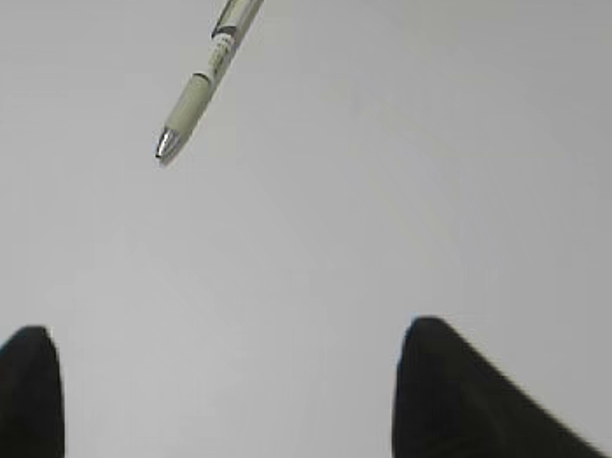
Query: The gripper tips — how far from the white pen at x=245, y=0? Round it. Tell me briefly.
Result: Close to 38 cm.
